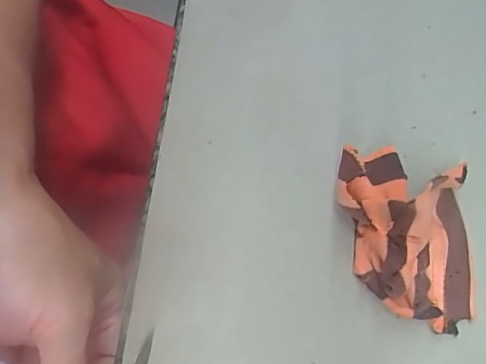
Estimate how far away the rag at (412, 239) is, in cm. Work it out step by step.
Endpoints: (395, 150), (395, 314)
True size ≈ 7.2 cm
Size in pixels = 314 - 150 = 164 px
Focal length ≈ 470 px
Distance from the camera = focal length × true size / size in pixels = 470 × 7.2 / 164 = 20.6 cm
